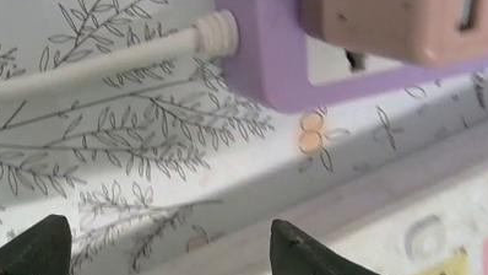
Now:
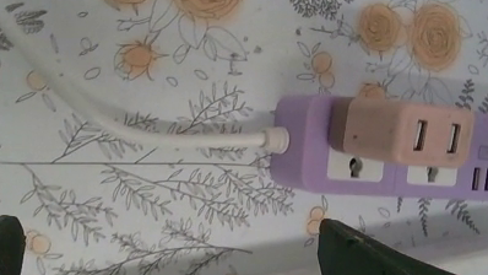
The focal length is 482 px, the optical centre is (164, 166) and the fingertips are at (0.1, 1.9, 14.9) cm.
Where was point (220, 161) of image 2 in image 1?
[139, 88]
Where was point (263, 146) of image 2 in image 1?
[198, 51]
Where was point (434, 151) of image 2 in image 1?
out of view
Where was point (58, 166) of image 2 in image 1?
out of view
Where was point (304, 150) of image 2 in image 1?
[262, 49]
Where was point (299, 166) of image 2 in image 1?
[260, 76]
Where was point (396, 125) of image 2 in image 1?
out of view
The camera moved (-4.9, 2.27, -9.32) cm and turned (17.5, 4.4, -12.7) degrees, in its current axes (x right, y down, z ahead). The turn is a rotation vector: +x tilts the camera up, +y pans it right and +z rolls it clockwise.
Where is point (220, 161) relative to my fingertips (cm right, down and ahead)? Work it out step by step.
Same point in image 1: (139, 88)
Lens distortion: small
Without the rotation = (139, 88) rotated by (-17.5, -4.4, 12.7) degrees = (103, 227)
Shift in x = 103 - 220 = -117 px
Pixels from centre = 103 - 164 = -61 px
Depth = (focal length * move right - pixels from centre * move ahead) / shift = (482 * (-4.9) - (-61) * (-9.32)) / (-117) = (-2361.8 - 568.52) / (-117) = -2930.32 / (-117) = 25.0 cm
Right of the camera = (x - centre x) * depth / focal length = (220 - 164) * 25.0 / 482 = 2.9 cm
Down from the camera = (y - centre y) * depth / focal length = (161 - 166) * 25.0 / 482 = -0.3 cm
Offset = (right, down, depth) - fingertips = (2.9, -0.3, 25.0) - (0.1, 1.9, 14.9) = (2.8, -2.2, 10.1) cm
Would the fingertips close on that exact spot? no
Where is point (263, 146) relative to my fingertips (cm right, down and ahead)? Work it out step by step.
Same point in image 1: (198, 51)
Lens distortion: small
Without the rotation = (198, 51) rotated by (-17.5, -4.4, 12.7) degrees = (168, 205)
Shift in x = 168 - 263 = -95 px
Pixels from centre = 168 - 164 = 4 px
Depth = (focal length * move right - pixels from centre * move ahead) / shift = (482 * (-4.9) - 4 * (-9.32)) / (-95) = (-2361.8 - (-37.28)) / (-95) = -2324.52 / (-95) = 24.5 cm
Right of the camera = (x - centre x) * depth / focal length = (263 - 164) * 24.5 / 482 = 5.0 cm
Down from the camera = (y - centre y) * depth / focal length = (146 - 166) * 24.5 / 482 = -1.0 cm
Offset = (right, down, depth) - fingertips = (5.0, -1.0, 24.5) - (0.1, 1.9, 14.9) = (4.9, -2.9, 9.6) cm
Would the fingertips close on that exact spot? no
